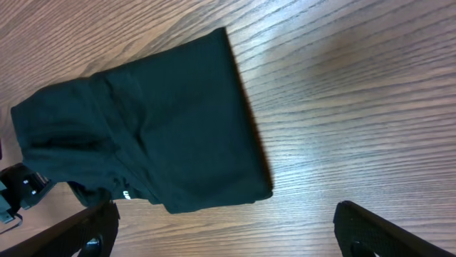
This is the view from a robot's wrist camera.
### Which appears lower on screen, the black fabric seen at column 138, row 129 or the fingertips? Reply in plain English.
In the picture, the fingertips appear lower than the black fabric seen at column 138, row 129.

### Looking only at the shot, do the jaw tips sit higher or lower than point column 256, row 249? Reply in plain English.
The jaw tips are higher in the shot.

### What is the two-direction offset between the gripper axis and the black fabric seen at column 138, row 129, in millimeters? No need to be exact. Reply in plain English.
Move 119 millimeters to the left and 60 millimeters down.

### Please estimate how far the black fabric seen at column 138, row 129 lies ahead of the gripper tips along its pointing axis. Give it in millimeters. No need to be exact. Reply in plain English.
Approx. 209 millimeters.

